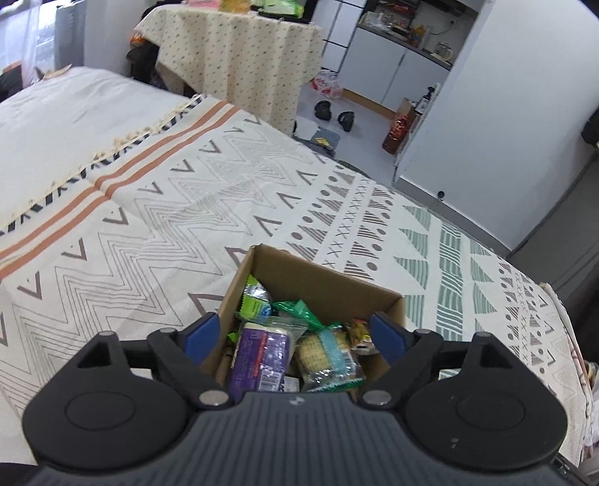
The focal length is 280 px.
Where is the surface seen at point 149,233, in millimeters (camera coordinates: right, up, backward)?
(-200, 21, -342)

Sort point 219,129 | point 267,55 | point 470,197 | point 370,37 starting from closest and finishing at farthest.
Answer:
point 219,129 < point 267,55 < point 470,197 < point 370,37

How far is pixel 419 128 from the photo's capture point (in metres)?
1.355

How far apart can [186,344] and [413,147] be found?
63.61 inches

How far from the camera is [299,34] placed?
2.002 feet

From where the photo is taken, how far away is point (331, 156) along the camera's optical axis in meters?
1.514

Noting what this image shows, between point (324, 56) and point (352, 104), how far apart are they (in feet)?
3.031

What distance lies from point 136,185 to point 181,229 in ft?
0.433

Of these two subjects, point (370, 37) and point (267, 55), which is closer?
point (267, 55)

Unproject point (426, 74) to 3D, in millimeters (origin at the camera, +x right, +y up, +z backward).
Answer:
(1155, 1543, -1899)

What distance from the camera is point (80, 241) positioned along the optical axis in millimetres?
298

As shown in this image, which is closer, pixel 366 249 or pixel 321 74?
pixel 366 249

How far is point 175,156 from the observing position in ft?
1.540

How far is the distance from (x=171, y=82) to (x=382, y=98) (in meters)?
1.982

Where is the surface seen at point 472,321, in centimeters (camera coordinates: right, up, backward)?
(30.3, -12.4, -39.6)

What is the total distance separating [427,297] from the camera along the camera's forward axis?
40.9 cm

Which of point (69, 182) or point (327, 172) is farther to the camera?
point (327, 172)

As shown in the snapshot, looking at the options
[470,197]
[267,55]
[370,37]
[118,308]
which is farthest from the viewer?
[370,37]

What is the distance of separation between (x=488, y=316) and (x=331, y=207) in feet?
1.192

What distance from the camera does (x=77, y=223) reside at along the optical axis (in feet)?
1.027

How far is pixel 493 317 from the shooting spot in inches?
16.47

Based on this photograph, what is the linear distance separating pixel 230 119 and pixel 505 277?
736mm

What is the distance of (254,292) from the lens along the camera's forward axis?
263 millimetres
